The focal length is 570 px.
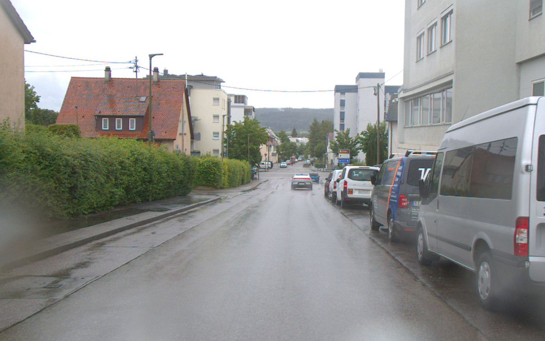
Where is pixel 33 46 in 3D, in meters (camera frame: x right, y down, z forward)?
(-9.33, -4.62, 22.55)

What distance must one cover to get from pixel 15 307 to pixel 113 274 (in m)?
2.13

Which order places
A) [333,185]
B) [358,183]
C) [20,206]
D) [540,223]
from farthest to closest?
[333,185], [358,183], [20,206], [540,223]

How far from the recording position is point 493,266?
253 inches

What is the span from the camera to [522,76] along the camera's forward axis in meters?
26.6

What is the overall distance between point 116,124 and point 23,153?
125ft

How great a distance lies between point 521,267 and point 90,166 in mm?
13518

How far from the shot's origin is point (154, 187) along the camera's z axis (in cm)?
2477

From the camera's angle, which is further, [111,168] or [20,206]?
[111,168]

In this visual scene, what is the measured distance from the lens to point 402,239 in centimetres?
1309

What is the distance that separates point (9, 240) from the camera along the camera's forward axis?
1257cm

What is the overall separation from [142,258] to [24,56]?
15.1 meters

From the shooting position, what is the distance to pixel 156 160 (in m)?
24.1

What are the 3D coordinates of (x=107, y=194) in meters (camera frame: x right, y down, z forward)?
(-5.35, 0.76, 18.75)

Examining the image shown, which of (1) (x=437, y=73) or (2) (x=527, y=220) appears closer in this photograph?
(2) (x=527, y=220)

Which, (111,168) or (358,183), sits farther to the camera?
(358,183)

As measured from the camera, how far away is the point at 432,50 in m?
35.2

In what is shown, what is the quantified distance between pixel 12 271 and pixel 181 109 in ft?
141

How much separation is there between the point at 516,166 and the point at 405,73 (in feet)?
120

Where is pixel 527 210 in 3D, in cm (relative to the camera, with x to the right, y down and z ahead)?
(254, 38, 564)

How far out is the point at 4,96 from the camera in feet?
67.6

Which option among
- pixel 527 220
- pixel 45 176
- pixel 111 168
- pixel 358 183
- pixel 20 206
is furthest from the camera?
pixel 358 183

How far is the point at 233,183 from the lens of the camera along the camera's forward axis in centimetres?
5431
